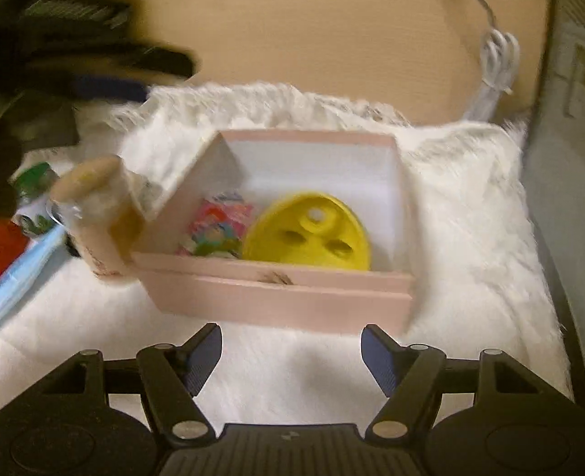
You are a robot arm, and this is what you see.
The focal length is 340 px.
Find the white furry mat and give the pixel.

(468,234)

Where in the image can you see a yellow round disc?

(309,238)

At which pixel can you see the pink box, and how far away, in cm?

(286,302), 22.6 centimetres

